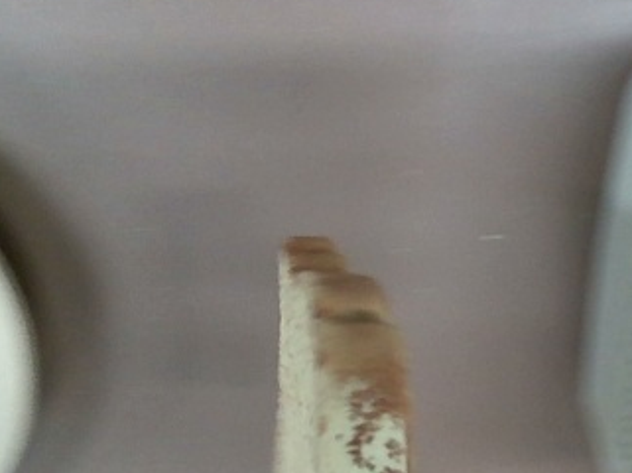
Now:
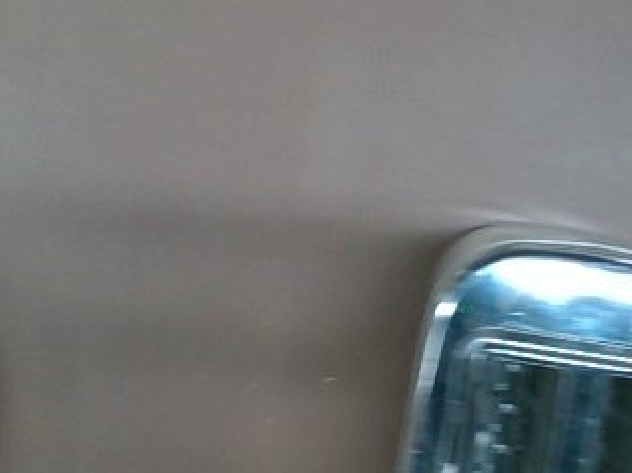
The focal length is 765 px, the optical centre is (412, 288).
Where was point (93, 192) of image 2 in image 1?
[183, 23]
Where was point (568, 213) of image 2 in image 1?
out of view
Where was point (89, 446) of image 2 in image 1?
[215, 333]
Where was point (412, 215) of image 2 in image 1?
[595, 18]
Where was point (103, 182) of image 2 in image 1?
[194, 8]
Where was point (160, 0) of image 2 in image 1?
out of view
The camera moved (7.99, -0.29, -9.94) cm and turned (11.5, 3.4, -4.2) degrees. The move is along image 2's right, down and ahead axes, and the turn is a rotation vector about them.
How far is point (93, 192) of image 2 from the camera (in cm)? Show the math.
Same point in image 1: (183, 23)
Lens distortion: small
Corrected for the turn = (183, 23) rotated by (-11.5, -3.4, 4.2) degrees = (159, 166)
Shift in x = 159 − 93 = 66 px
Pixels from centre = 159 − 412 = -253 px
Depth = (focal length × move right − pixels from centre × move ahead) / shift = (765 × 7.99 − (-253) × (-9.94)) / 66 = (6112.35 − 2514.82) / 66 = 3597.53 / 66 = 54.5 cm
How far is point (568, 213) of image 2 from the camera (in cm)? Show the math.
Same point in image 1: out of view, so can't triangulate
Estimated depth ≈ 52.7 cm
